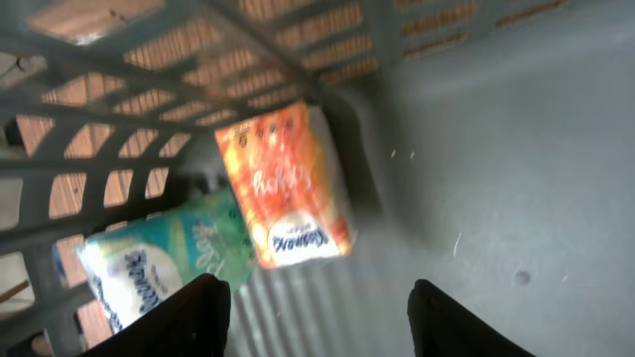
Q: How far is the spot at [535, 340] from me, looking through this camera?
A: 15.8cm
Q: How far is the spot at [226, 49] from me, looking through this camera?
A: 9.5cm
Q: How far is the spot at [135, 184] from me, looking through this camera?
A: 16.1cm
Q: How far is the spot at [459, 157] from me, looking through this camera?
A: 15.6cm
